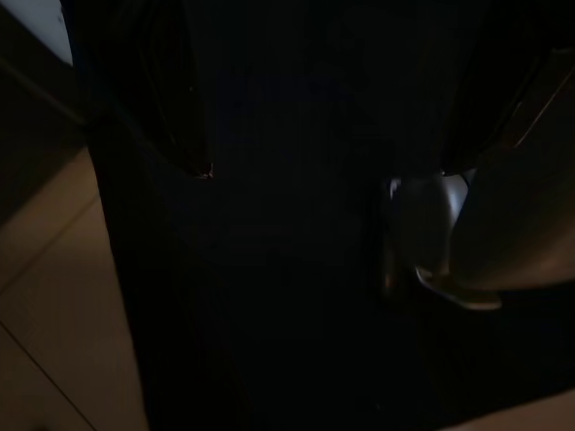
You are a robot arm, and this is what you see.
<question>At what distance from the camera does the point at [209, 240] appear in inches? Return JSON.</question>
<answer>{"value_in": 25.9}</answer>
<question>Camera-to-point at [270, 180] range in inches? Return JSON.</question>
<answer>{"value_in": 26.4}</answer>
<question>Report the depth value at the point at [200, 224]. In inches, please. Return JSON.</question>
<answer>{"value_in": 26.1}</answer>
